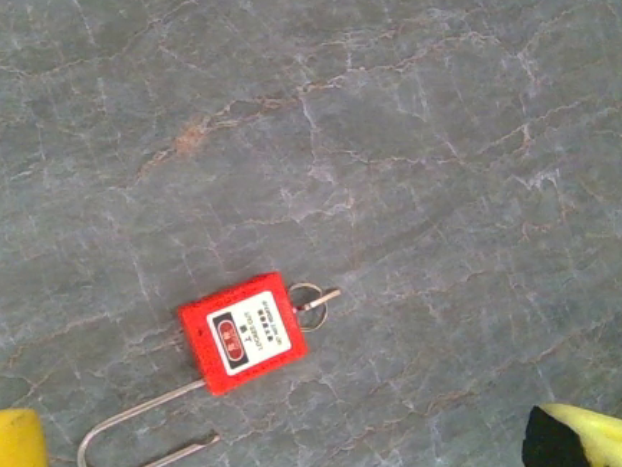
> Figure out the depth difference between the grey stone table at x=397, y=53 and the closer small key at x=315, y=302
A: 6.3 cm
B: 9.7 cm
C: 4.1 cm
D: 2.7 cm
C: 4.1 cm
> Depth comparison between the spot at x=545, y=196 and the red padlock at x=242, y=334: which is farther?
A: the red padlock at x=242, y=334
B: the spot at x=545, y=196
B: the spot at x=545, y=196
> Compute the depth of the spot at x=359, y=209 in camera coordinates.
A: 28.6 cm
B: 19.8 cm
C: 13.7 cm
A: 28.6 cm
